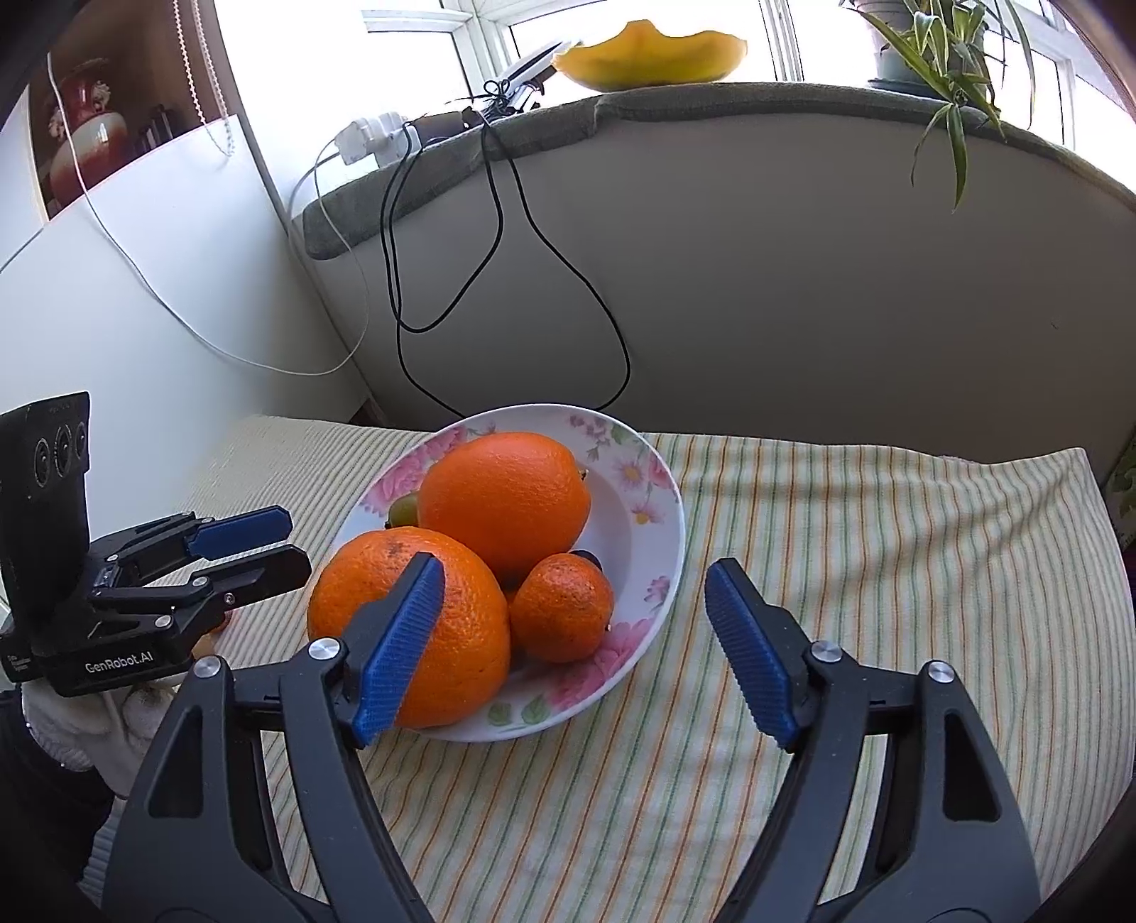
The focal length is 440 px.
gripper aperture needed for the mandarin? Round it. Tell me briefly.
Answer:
The real width of the mandarin is roughly 0.03 m.
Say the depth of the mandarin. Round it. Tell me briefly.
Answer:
From the lens, the mandarin is about 0.14 m away.
